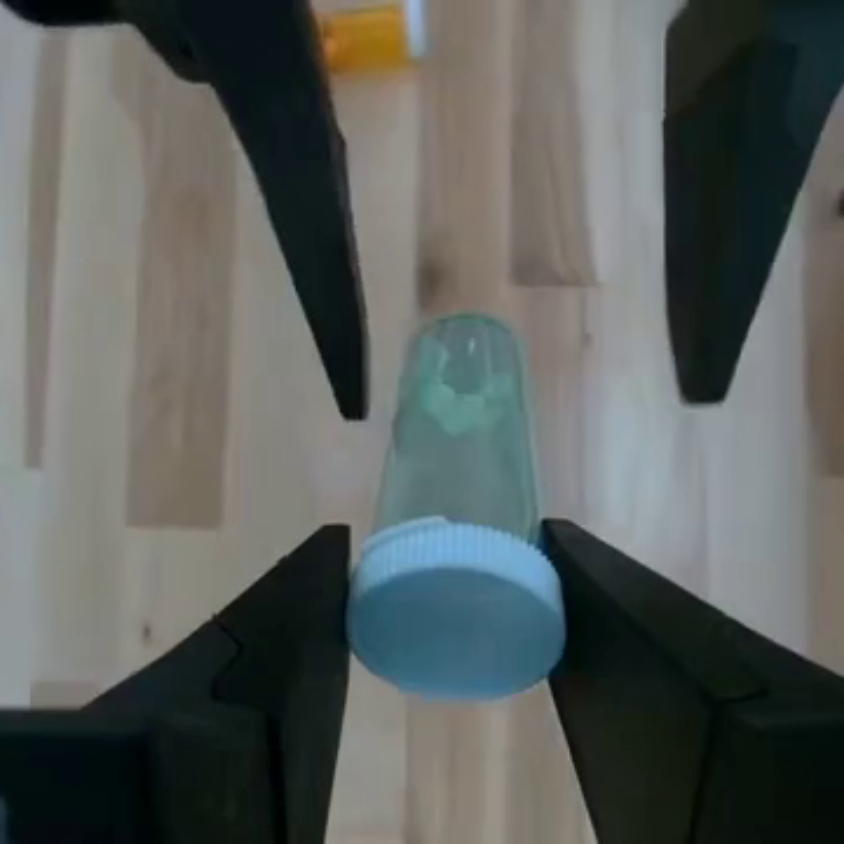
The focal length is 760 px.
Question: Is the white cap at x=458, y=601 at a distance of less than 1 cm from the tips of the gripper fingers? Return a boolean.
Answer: false

